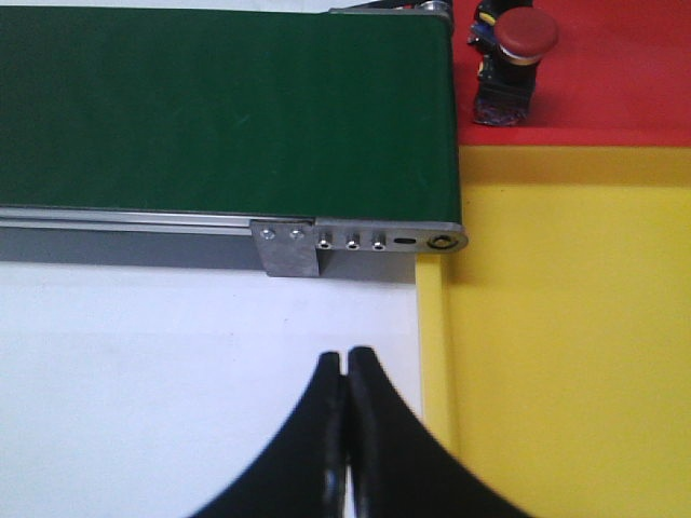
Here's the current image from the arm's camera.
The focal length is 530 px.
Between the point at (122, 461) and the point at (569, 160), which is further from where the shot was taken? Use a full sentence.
When the point at (569, 160) and the point at (122, 461) are compared by camera distance, the farther is the point at (569, 160).

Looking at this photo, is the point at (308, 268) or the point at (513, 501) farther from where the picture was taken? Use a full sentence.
Of the point at (308, 268) and the point at (513, 501), the one with the larger depth is the point at (308, 268).

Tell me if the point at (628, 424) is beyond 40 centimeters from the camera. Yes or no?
No

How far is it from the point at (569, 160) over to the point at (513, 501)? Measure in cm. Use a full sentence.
In the real scene, the point at (569, 160) and the point at (513, 501) are separated by 21.1 centimeters, point to point.

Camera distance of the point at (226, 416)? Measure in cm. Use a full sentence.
Looking through the camera, the point at (226, 416) is about 30.5 centimeters away.

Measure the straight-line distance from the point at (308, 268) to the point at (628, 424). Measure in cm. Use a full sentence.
The point at (308, 268) and the point at (628, 424) are 20.2 centimeters apart.

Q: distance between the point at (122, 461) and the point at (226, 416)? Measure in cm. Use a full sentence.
Measured point to point, the point at (122, 461) and the point at (226, 416) are 6.0 centimeters apart.

